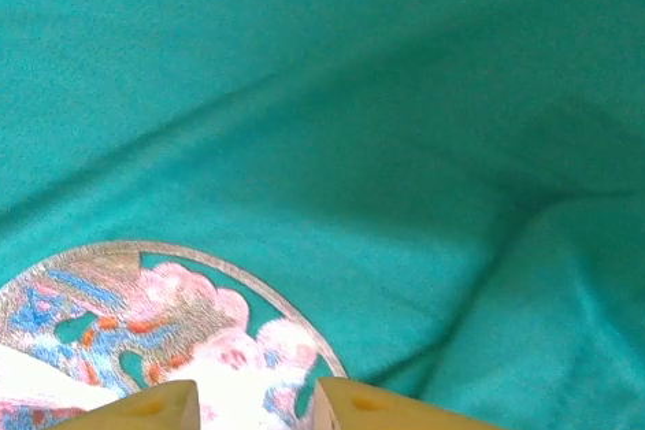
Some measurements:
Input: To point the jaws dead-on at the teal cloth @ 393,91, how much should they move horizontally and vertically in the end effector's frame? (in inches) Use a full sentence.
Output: The in-plane displacement from the gripper axis to the teal cloth @ 393,91 amounts to 1.5 inches to the right and 1.4 inches up.
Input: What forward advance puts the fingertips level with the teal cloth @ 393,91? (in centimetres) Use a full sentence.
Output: The forward distance from the fingertips along the tool axis to the teal cloth @ 393,91 is 7.8 centimetres.
